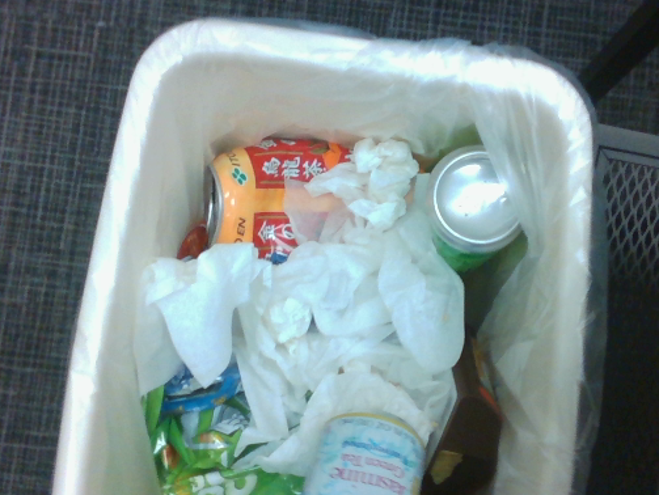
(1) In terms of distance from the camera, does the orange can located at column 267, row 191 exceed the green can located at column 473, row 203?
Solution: yes
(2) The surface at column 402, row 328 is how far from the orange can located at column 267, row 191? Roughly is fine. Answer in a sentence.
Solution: The estimated distance from the surface at column 402, row 328 to the orange can located at column 267, row 191 is 4 inches.
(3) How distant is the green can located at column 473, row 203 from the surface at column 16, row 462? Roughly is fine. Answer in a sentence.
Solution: The estimated distance from the green can located at column 473, row 203 to the surface at column 16, row 462 is 22 inches.
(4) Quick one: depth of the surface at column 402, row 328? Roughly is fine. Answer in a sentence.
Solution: The range from the camera to the surface at column 402, row 328 is 17 inches.
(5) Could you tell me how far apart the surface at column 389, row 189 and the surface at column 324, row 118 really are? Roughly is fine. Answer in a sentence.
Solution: The segment joining the surface at column 389, row 189 and the surface at column 324, row 118 has a length of 2 inches.
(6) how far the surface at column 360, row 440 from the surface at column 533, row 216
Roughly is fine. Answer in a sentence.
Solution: The Euclidean distance from the surface at column 360, row 440 to the surface at column 533, row 216 measures 6 inches.
